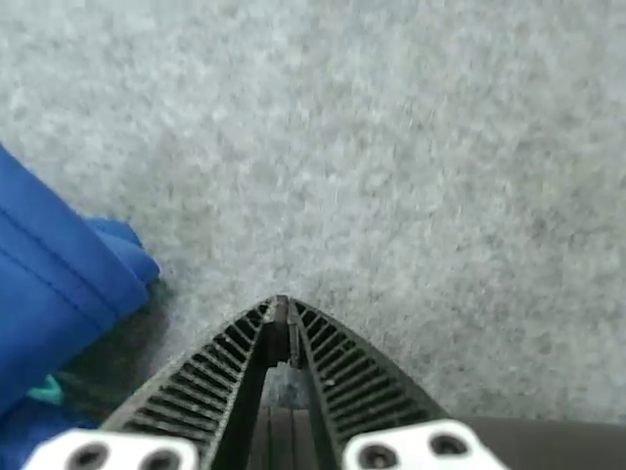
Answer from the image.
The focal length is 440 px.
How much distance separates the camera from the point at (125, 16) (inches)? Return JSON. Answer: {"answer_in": 6.6}
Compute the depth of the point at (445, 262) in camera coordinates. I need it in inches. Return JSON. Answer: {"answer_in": 5.7}
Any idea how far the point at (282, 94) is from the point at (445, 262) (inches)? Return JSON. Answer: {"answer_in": 3.2}
